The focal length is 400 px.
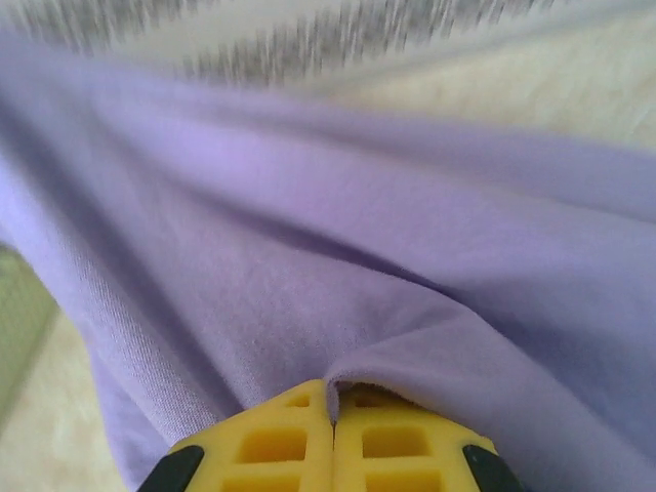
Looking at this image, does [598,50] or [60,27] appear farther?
[60,27]

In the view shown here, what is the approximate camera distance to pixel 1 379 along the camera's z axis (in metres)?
0.496

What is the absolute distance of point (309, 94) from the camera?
0.609 metres

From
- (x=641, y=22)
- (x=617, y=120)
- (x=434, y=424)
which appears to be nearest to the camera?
(x=434, y=424)

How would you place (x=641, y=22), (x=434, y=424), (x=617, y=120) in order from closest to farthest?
1. (x=434, y=424)
2. (x=617, y=120)
3. (x=641, y=22)

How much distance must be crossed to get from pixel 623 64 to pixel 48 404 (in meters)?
0.777

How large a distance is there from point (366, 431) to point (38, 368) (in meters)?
0.608

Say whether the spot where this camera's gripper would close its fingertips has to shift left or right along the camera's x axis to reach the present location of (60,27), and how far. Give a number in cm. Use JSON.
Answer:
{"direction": "left", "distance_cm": 36.1}

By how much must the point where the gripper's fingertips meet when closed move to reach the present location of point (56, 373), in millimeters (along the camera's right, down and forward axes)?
(-345, 121, 413)

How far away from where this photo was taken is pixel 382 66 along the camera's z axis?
0.561 metres

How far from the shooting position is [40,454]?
1.485 feet

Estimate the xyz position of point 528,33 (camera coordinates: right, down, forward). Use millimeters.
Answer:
(253, -275, 505)

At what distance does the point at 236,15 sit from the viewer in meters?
0.514

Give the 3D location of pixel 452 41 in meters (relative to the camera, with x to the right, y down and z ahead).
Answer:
(0.163, -0.274, 0.525)

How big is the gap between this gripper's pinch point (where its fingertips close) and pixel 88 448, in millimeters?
466

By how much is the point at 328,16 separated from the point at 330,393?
1.766ft

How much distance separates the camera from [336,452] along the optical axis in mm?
63

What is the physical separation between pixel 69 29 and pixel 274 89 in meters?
0.284

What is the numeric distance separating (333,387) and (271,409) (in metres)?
0.013

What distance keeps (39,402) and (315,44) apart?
57.8 centimetres

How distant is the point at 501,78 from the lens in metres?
0.493

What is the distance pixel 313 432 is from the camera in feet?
0.225

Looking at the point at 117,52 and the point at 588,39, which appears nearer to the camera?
the point at 588,39

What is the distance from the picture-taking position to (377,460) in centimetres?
6.2

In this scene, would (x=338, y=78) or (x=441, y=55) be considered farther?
(x=338, y=78)

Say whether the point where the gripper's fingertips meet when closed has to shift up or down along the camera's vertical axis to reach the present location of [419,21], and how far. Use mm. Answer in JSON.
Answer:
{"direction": "up", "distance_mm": 325}

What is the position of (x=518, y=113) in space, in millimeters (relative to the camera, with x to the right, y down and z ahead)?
(217, -157, 458)
